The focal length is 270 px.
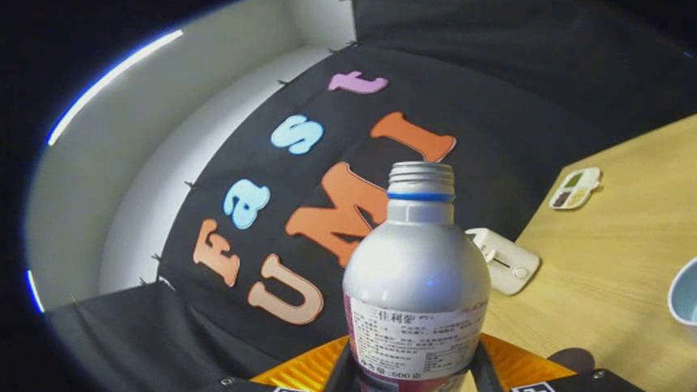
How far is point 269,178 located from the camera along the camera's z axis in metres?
1.04

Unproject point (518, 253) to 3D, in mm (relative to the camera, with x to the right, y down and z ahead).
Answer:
(340, 122, 446)

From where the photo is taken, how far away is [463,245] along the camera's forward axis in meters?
0.10

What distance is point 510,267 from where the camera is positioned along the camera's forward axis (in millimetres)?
445

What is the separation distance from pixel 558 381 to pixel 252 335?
4.324ft

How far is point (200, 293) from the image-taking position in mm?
1154

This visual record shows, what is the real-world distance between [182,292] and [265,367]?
0.67 m

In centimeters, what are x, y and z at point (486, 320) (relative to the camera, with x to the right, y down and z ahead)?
(30.2, 31.4, 47.1)

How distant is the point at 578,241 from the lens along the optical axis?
350 millimetres

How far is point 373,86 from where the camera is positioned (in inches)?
36.27

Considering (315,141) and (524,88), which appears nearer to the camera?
(524,88)

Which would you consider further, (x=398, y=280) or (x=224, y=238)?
(x=224, y=238)

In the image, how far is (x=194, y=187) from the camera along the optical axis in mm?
1216

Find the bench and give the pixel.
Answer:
(648, 217)

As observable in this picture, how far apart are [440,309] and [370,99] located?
3.131ft

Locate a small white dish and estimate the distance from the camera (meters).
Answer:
(575, 188), 0.435 meters

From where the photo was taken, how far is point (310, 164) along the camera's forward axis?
0.98 meters

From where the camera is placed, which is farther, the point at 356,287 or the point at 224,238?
the point at 224,238

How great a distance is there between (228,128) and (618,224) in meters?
1.67

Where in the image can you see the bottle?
(416, 298)
